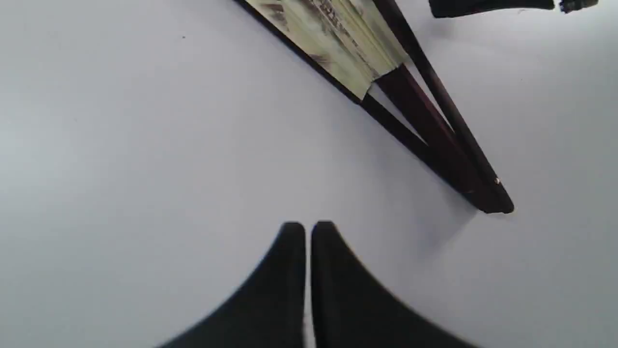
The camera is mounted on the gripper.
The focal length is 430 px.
estimated depth of the surface at <484, 311>:
31.7 centimeters.
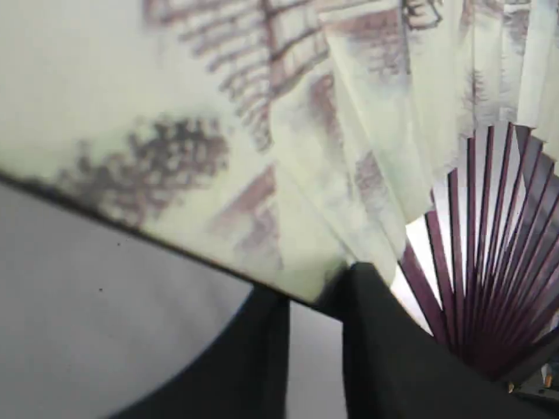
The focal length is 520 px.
estimated depth of the surface at <133, 392>:
28.3 centimeters.
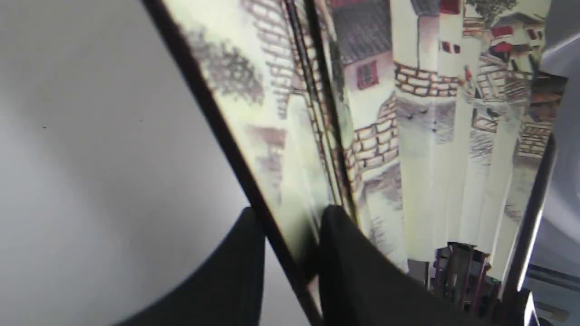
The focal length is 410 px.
estimated depth of the surface at <40, 83>:
20.3 centimeters.
